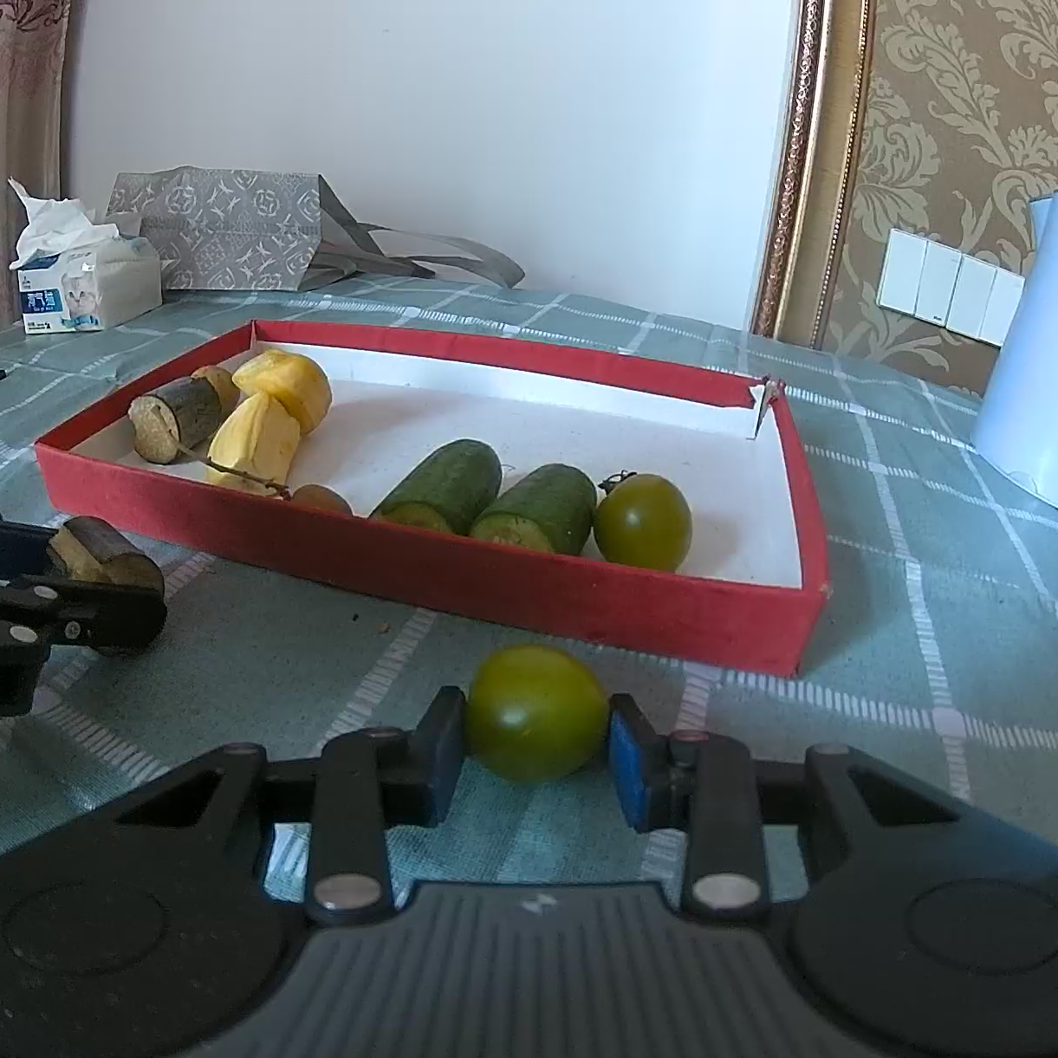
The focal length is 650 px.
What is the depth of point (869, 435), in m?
0.396
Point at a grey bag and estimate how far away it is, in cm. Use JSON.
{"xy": [227, 226], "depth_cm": 52.8}
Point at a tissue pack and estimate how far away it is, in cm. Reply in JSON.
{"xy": [84, 277], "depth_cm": 43.3}
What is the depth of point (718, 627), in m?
0.188
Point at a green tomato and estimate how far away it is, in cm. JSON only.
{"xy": [643, 519], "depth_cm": 21.1}
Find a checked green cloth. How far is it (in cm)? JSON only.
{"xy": [989, 677], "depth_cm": 20.3}
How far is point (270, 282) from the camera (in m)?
0.531
